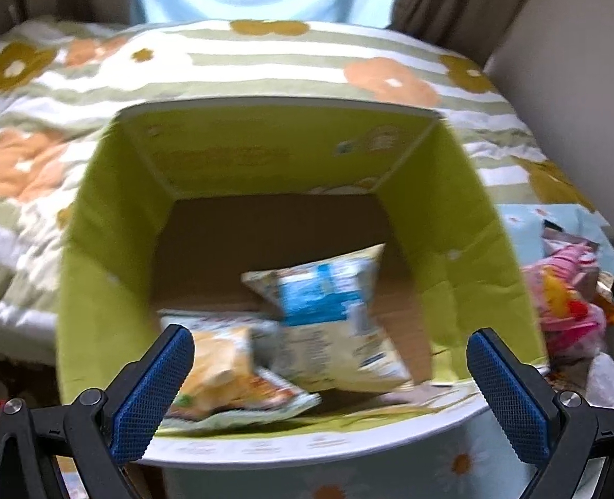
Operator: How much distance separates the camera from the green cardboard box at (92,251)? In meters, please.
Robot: 0.202 meters
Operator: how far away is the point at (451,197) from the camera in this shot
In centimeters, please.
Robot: 27.8 centimeters
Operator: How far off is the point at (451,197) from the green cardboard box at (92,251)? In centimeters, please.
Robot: 30.5 centimeters
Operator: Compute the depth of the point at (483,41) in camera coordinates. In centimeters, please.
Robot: 102.2 centimeters
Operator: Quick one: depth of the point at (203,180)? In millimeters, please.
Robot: 317 millimeters
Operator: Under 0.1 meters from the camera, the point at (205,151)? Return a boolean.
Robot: False
